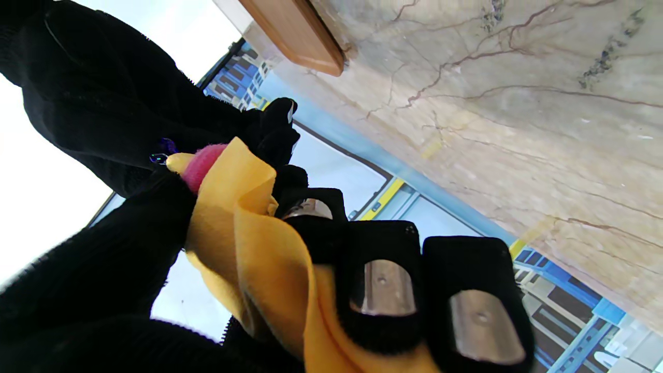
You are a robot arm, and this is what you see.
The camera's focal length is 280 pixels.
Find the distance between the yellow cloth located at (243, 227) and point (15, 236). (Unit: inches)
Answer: 58.4
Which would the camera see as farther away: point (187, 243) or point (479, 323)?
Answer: point (187, 243)
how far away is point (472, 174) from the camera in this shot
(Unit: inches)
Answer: 13.3
